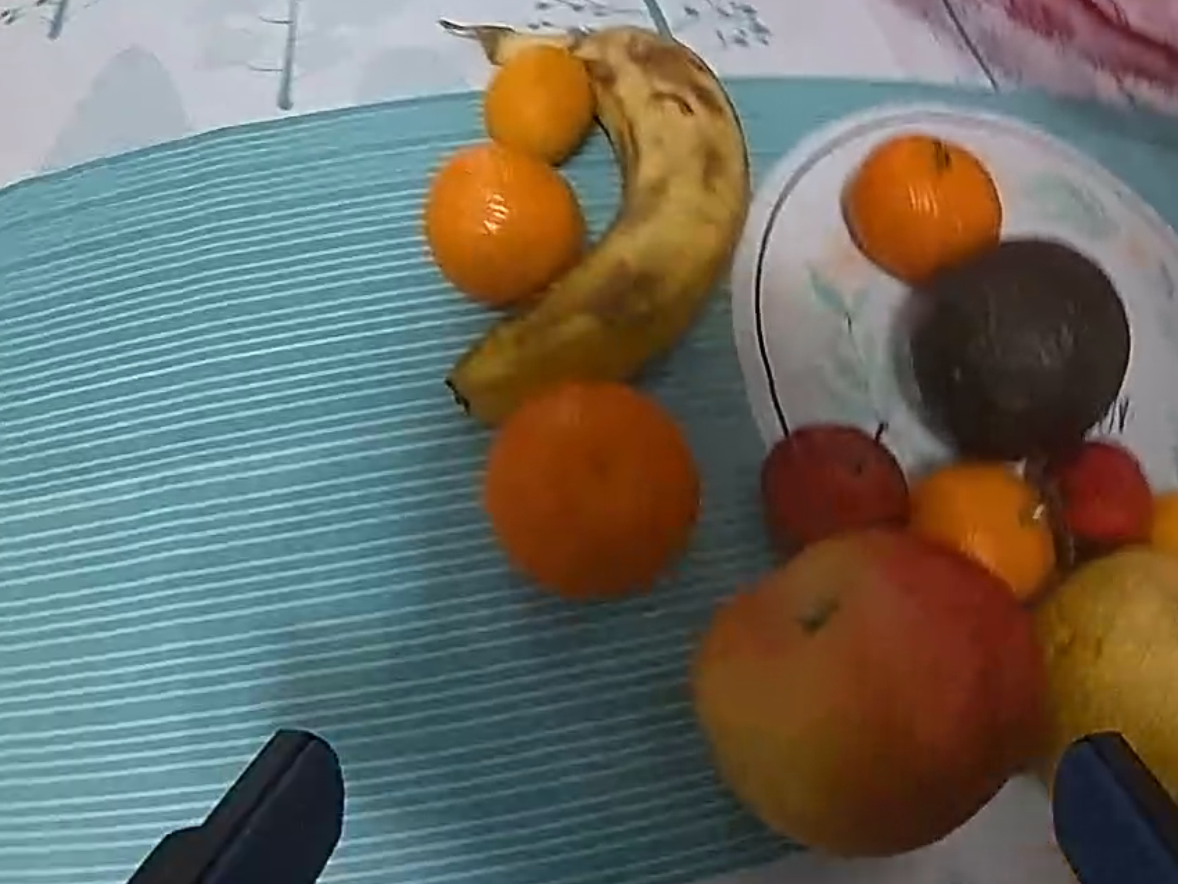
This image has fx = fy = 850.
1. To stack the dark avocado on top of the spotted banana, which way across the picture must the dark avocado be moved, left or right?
left
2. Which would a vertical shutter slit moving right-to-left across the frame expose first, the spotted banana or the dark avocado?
the dark avocado
